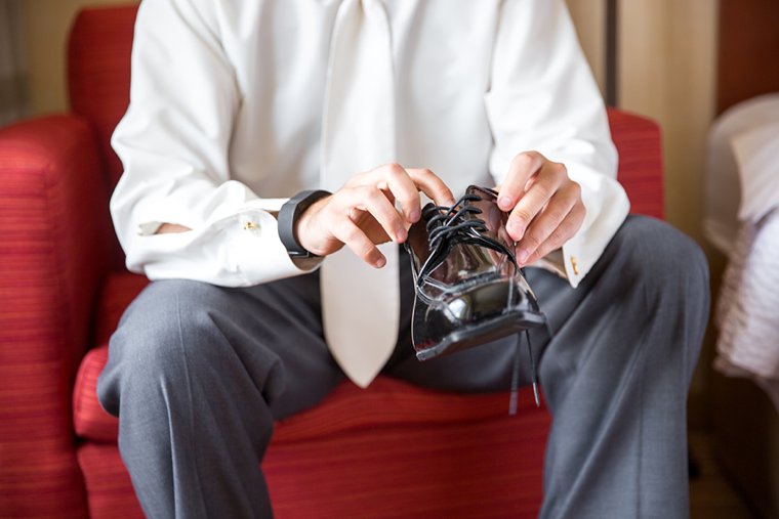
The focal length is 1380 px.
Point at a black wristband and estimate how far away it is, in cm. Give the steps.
Pixel: (291, 220)
Opposite edges: (289, 256), (304, 191)
Span in the image = sqrt((304 - 289)^2 + (256 - 191)^2) = 67 px
Actual span ≈ 6.0 cm
Distance from the camera = focal length * actual span / span in the image = 1380 * 6.0 / 67 = 123.6 cm
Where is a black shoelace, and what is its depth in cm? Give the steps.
Pixel: (473, 234)
Opposite edges: (446, 206), (536, 404)
Span in the image = sqrt((536 - 446)^2 + (404 - 206)^2) = 217 px
Actual span ≈ 18.1 cm
Distance from the camera = focal length * actual span / span in the image = 1380 * 18.1 / 217 = 115.1 cm
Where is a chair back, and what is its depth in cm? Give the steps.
Pixel: (113, 99)
Opposite edges: (68, 67), (662, 165)
Span in the image = sqrt((662 - 68)^2 + (165 - 67)^2) = 602 px
Actual span ≈ 77.1 cm
Distance from the camera = focal length * actual span / span in the image = 1380 * 77.1 / 602 = 176.7 cm
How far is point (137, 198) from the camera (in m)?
1.33
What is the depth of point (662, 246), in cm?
127.7
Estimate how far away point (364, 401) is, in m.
1.42
